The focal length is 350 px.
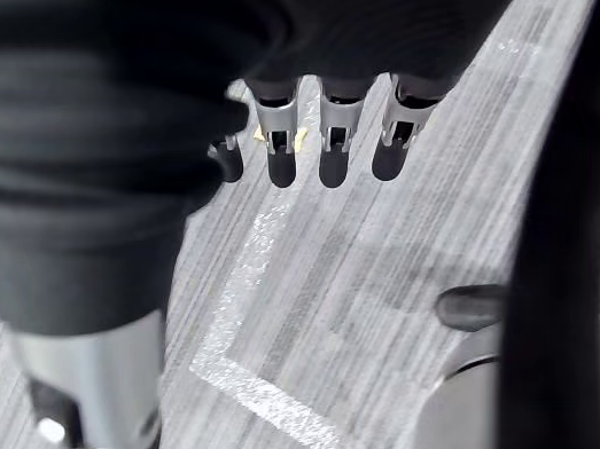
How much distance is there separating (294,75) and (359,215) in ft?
1.640

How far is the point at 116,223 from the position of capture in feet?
0.177

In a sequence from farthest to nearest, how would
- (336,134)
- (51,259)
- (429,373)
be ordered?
1. (429,373)
2. (336,134)
3. (51,259)

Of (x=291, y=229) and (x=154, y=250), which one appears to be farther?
(x=291, y=229)

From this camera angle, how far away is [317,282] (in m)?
0.573

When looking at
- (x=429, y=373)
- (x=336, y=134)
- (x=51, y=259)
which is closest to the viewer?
(x=51, y=259)

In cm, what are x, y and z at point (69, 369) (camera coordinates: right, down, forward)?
(-4.2, 2.6, 5.8)

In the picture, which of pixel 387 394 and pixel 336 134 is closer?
pixel 336 134

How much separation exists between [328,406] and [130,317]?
54.8cm

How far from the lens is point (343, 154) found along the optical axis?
17.6cm

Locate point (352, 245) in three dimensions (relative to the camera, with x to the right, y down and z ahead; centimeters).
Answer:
(8.5, 3.5, 57.3)

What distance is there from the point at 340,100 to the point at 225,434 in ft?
1.947

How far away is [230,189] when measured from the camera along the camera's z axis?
25.15 inches

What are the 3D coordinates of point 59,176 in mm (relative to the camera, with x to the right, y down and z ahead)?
(-36, -7, 50)

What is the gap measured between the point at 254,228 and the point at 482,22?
1.809 feet

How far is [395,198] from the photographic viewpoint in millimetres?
575

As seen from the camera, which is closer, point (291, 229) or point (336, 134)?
point (336, 134)

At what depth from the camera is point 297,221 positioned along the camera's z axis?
601mm

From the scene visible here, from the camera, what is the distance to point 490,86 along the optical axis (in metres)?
0.587

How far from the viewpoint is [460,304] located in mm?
511

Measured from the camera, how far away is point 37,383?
5.9 centimetres

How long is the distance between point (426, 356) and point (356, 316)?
0.113 metres
